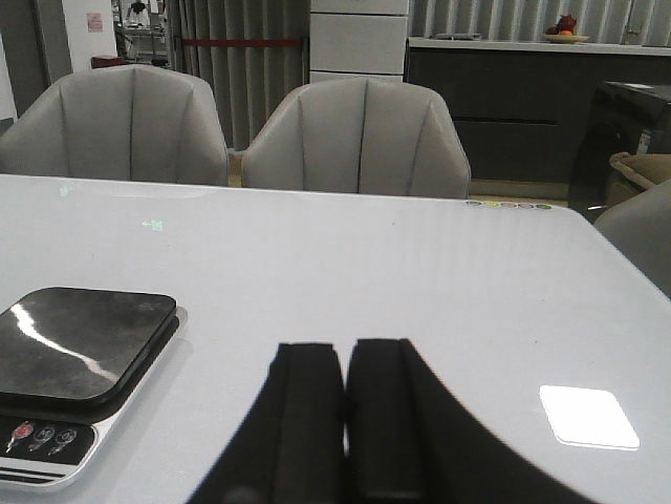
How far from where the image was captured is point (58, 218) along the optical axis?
741mm

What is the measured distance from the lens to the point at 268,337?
478 mm

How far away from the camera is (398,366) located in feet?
0.36

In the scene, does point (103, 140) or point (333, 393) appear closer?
point (333, 393)

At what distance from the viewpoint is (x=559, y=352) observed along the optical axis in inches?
18.55

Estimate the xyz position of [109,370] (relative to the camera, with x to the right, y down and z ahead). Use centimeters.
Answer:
(-15.7, 9.2, 36.7)

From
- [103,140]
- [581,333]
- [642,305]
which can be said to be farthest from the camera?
[103,140]

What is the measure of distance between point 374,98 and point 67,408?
0.96 m

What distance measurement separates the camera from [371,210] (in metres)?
0.81

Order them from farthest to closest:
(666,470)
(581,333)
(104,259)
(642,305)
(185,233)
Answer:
(185,233) → (104,259) → (642,305) → (581,333) → (666,470)

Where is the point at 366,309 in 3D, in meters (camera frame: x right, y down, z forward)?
(0.035, 0.071, 0.530)

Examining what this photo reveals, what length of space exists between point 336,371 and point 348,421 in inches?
0.55

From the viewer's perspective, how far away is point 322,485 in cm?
7.4

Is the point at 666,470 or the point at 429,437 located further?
the point at 666,470

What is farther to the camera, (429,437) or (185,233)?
(185,233)

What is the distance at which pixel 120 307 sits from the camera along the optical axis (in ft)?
1.46

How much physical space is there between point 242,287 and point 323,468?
0.50m

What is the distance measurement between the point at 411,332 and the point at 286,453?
42.5cm

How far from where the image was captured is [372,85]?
1.17m

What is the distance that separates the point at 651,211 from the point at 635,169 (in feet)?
3.03

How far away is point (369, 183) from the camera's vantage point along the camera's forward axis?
1172 mm

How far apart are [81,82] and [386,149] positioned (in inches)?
27.51

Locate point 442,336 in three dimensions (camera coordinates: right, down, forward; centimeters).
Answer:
(10.5, 9.1, 48.9)
